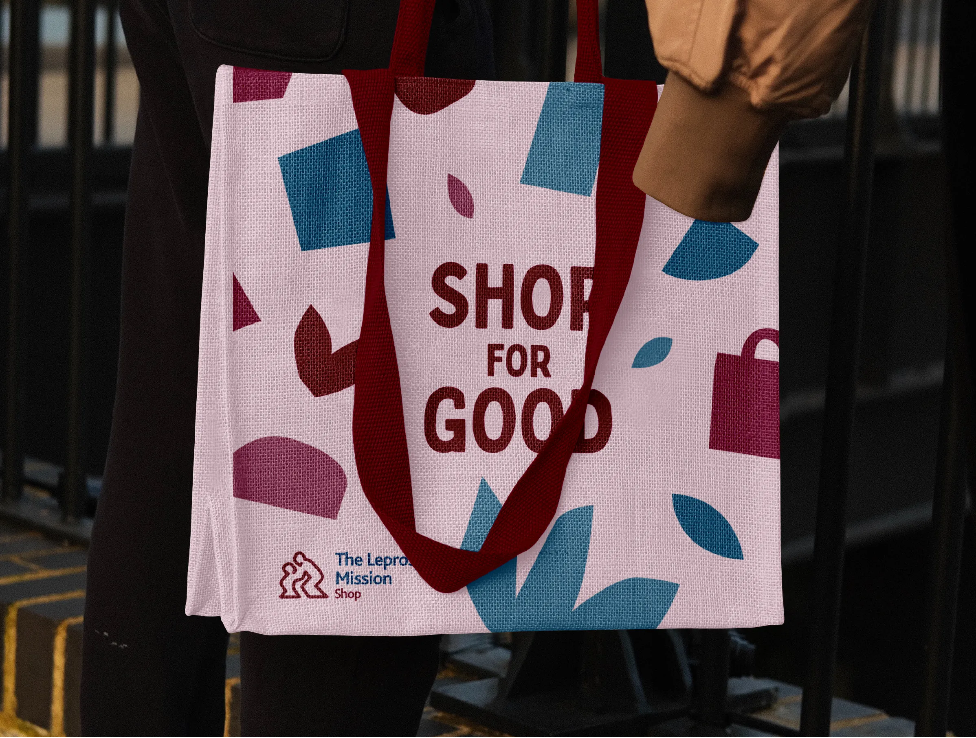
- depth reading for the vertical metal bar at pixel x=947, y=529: 1.7 m
